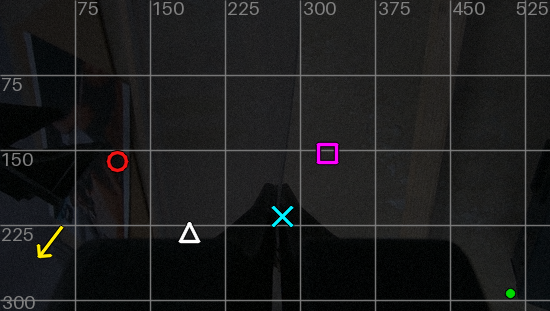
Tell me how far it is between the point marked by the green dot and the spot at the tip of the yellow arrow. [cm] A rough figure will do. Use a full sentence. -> The direct distance between the point marked by the green dot and the spot at the tip of the yellow arrow works out to 92 cm.
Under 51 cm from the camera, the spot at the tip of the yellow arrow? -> no
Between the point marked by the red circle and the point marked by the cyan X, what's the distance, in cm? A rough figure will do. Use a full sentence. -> Taking depth into account, the point marked by the red circle and the point marked by the cyan X are 42 cm apart.
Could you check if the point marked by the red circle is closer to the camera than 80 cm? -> yes
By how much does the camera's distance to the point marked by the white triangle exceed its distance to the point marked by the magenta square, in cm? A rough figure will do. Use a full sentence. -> The point marked by the white triangle sits deeper in the scene than the point marked by the magenta square, by 14 cm.
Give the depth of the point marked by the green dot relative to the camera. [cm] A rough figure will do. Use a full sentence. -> In this image, the depth of the point marked by the green dot is roughly 20 cm.
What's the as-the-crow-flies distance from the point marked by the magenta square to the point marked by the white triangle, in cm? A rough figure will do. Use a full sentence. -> The straight-line distance between the point marked by the magenta square and the point marked by the white triangle is 24 cm.
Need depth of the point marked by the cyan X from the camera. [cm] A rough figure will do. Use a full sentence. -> The distance from the camera to the point marked by the cyan X is 10 cm.
